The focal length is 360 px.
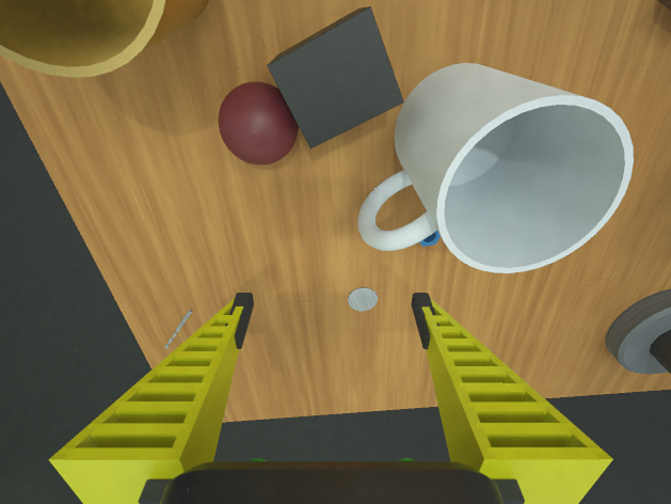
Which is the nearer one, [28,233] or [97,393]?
[28,233]

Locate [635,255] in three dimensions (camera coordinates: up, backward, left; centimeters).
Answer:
(-0.3, -28.3, -23.5)

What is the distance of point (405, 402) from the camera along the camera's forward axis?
0.377 meters

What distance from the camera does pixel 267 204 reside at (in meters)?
0.247

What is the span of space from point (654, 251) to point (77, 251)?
1356mm

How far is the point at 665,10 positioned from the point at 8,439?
2456 mm

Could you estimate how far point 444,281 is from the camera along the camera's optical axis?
0.951ft

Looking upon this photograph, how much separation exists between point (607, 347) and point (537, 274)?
0.418ft

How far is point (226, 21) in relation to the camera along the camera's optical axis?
0.618ft

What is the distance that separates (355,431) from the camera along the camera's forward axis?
174.8cm

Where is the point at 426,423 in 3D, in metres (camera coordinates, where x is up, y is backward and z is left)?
(-0.823, -1.732, -0.435)

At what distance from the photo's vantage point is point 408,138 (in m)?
0.191

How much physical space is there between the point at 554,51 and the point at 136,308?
1.107 feet

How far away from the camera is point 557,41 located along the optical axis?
0.199 m

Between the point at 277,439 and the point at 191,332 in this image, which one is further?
the point at 277,439

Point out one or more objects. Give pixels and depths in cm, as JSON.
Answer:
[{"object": "mug", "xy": [508, 174], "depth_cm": 21.6}, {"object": "ball", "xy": [257, 123], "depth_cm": 17.7}, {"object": "coin", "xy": [362, 299], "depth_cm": 29.4}, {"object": "block", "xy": [337, 77], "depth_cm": 15.9}]

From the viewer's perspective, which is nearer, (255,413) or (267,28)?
(267,28)

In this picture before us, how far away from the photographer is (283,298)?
0.293 m
